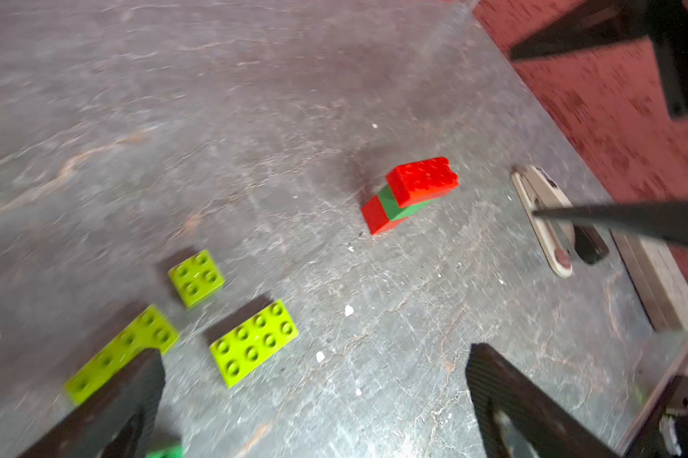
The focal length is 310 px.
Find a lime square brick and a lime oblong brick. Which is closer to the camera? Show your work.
Lime square brick: at (196, 278), depth ≈ 25.1 cm
Lime oblong brick: at (150, 332), depth ≈ 22.4 cm
Depths: 22.4 < 25.1
Closer: lime oblong brick
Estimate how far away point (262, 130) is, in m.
0.367
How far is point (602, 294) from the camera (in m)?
0.449
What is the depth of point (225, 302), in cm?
26.9
